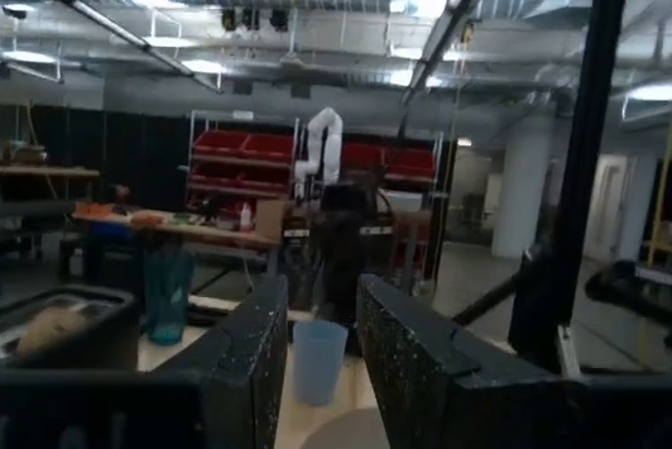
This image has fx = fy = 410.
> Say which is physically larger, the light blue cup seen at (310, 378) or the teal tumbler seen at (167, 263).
teal tumbler
